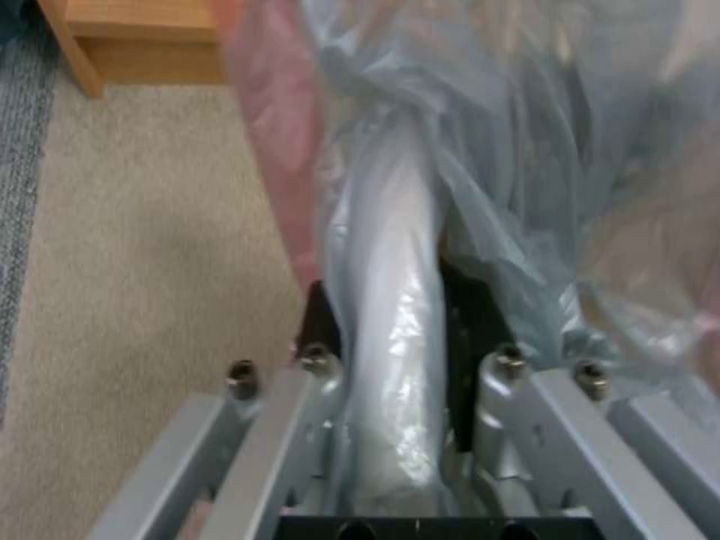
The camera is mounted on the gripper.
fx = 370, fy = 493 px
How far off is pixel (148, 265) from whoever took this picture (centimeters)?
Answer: Roughly 31.1 cm
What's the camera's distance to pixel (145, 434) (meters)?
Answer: Roughly 0.273 m
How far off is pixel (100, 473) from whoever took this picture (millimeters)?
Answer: Roughly 261 mm
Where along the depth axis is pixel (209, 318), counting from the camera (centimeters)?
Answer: Roughly 30.7 cm
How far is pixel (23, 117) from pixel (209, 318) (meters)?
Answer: Roughly 0.224 m
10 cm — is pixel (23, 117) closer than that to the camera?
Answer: Nope
